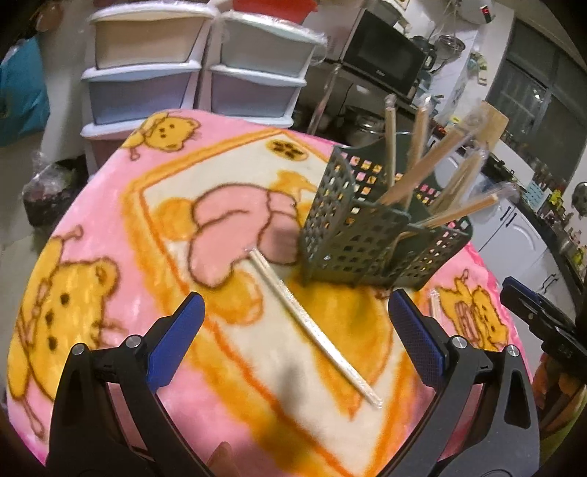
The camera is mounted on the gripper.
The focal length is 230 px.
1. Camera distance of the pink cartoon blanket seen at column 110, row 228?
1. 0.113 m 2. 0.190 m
2
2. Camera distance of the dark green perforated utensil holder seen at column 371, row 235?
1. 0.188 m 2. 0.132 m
1
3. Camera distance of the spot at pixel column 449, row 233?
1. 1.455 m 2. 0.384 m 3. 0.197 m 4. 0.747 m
3
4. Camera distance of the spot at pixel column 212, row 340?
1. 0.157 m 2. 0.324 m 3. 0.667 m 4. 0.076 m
1
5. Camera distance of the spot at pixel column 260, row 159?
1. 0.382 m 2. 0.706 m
1
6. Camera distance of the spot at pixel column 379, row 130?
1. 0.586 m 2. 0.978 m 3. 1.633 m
2
